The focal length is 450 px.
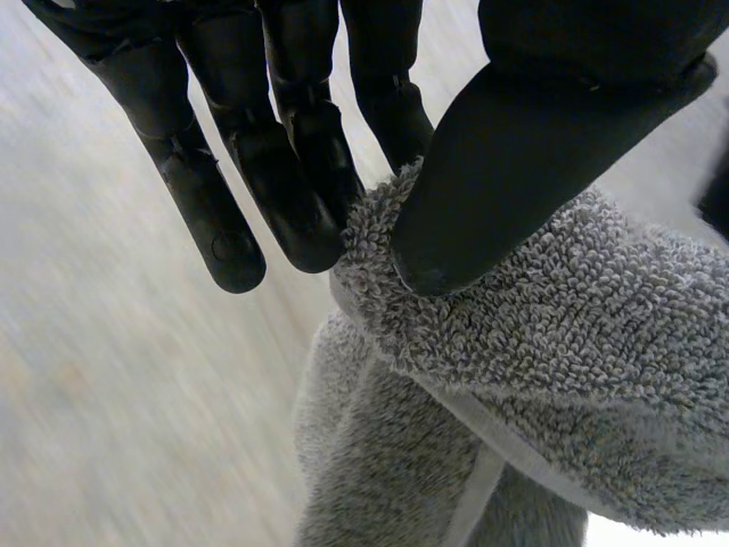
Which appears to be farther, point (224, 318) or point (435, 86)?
point (435, 86)

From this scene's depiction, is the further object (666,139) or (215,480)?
(666,139)

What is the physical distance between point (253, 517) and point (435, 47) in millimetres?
842

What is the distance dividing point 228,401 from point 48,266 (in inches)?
11.03

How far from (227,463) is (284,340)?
0.170 metres

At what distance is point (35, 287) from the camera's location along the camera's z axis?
542 mm

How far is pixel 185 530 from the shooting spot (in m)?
0.527

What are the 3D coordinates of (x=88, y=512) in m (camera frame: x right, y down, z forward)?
(-0.315, 0.267, 0.503)

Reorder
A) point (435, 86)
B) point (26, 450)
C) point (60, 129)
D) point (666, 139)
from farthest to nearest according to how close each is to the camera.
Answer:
point (666, 139) → point (435, 86) → point (60, 129) → point (26, 450)

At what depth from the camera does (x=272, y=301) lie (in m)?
0.629

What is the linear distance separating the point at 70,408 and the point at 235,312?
21.9cm

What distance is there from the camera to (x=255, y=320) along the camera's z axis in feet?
2.018

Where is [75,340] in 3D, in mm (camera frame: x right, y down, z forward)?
(-354, 77, 541)

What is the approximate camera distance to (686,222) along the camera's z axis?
93.4 cm

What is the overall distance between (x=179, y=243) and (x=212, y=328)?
0.126 m

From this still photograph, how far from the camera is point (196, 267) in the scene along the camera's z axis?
60.7 centimetres

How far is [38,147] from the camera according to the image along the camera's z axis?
0.581 m

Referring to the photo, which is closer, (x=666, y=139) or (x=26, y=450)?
(x=26, y=450)

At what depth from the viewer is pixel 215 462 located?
556mm

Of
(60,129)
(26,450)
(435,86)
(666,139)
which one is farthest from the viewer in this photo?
(666,139)

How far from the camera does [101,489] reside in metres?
0.512

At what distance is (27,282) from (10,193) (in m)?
0.118

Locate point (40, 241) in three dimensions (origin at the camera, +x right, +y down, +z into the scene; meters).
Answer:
(-0.408, -0.046, 0.555)
